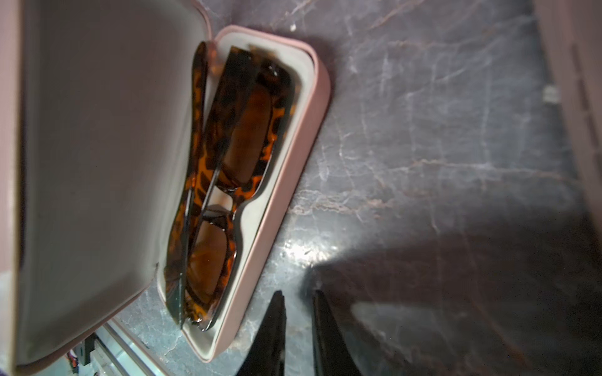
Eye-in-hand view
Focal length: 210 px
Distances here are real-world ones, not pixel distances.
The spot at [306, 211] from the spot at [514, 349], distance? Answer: Approx. 8.0cm
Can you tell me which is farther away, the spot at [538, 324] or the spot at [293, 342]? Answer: The spot at [293, 342]
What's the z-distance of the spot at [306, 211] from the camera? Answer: Approx. 10.0cm
